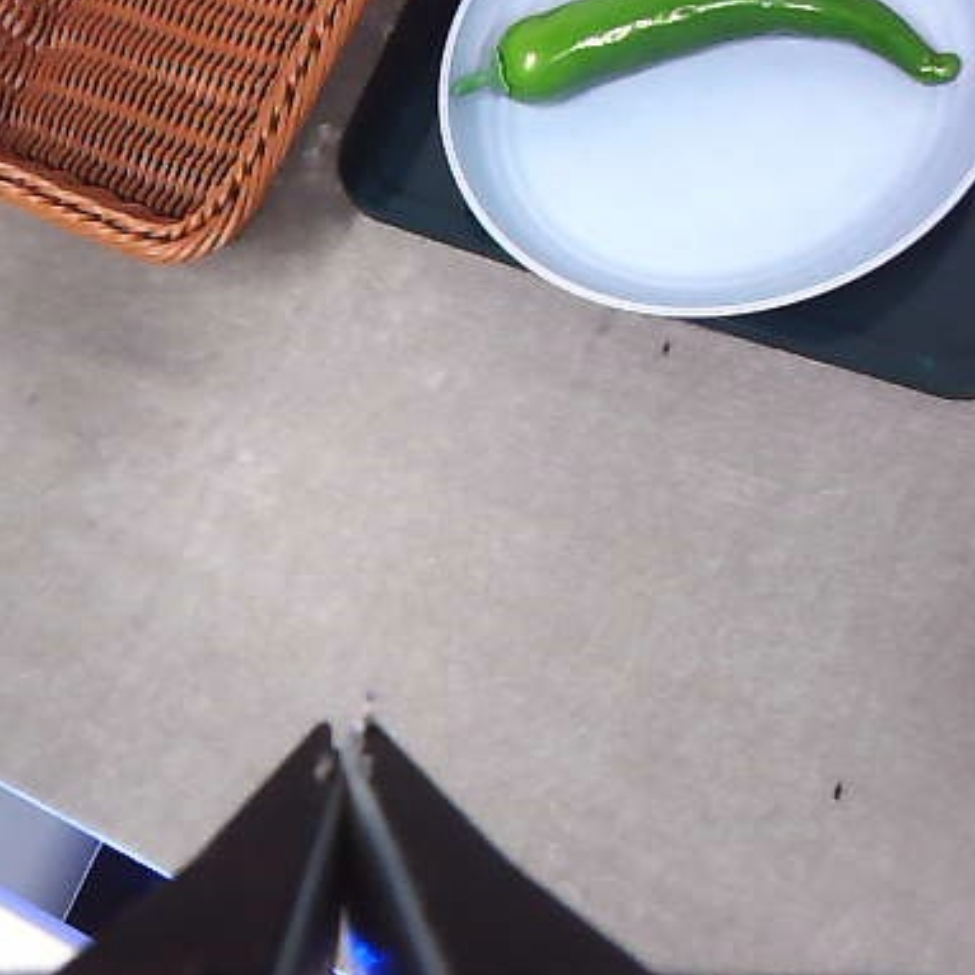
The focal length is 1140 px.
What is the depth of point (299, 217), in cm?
47.7
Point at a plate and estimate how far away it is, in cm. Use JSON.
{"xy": [736, 176], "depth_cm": 42.5}
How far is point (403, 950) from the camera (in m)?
0.092
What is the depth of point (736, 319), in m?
0.414
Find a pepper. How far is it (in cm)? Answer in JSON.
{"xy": [708, 21], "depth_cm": 41.9}
